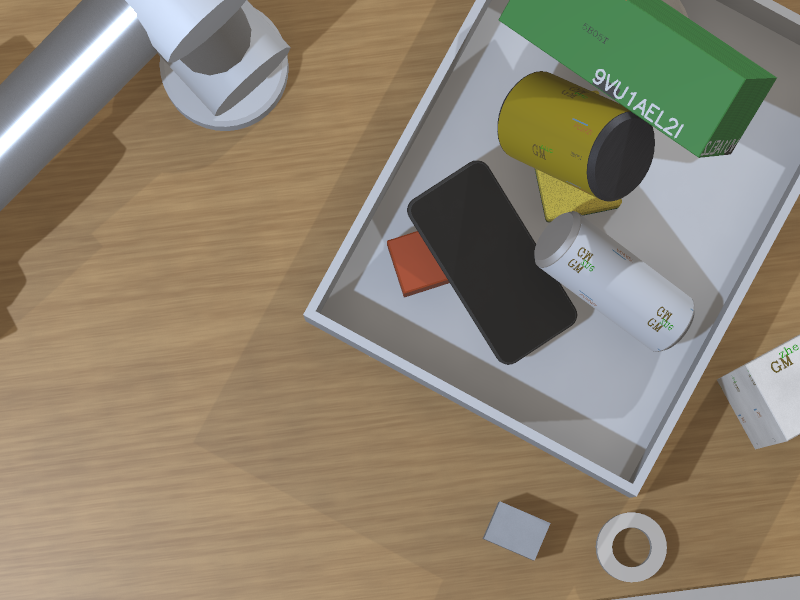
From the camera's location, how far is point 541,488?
8.471ft

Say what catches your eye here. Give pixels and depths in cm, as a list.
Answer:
- block (516, 531): 253.4 cm
- can (575, 136): 246.0 cm

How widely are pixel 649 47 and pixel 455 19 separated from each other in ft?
0.729

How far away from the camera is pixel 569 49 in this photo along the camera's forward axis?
8.126 feet

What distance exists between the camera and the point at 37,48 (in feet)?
6.998

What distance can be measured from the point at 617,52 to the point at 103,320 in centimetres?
47.8

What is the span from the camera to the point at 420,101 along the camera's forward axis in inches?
99.61

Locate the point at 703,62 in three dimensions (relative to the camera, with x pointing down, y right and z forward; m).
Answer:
(-0.182, 0.232, 2.429)

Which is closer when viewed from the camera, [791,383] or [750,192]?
[791,383]

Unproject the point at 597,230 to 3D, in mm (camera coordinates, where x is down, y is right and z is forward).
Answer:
(-55, 156, 2513)

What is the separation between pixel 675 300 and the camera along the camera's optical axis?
2.538 metres

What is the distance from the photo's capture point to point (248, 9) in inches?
96.29

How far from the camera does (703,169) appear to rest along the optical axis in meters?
2.599

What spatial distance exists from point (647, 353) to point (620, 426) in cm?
6.3

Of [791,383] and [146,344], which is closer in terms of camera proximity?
[791,383]

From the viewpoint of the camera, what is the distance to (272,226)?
8.522 ft

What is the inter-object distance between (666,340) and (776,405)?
0.187 meters
